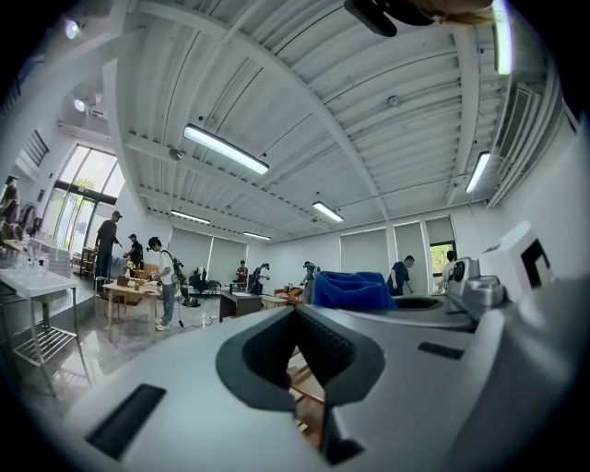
**Question:** Tell me the distance from the viewpoint to the spot at pixel [190, 151].
(A) 3.46 meters
(B) 6.74 meters
(C) 1.77 meters
**Answer:** (C) 1.77 meters

**Question:** Which one is more in the foreground, the spot at pixel [207, 240] or the spot at pixel [303, 113]?
(A) the spot at pixel [303, 113]
(B) the spot at pixel [207, 240]
**Answer:** (A) the spot at pixel [303, 113]

**Question:** How far is the spot at pixel [212, 153] from me, looking through this camera?
(A) 1.04 meters
(B) 1.89 meters
**Answer:** (B) 1.89 meters

**Question:** Is the spot at pixel [213, 263] at less than 8 meters from the camera?
(A) No
(B) Yes
**Answer:** (B) Yes

**Question:** The spot at pixel [222, 202] — depth?
(A) 5.23 meters
(B) 3.47 meters
**Answer:** (B) 3.47 meters

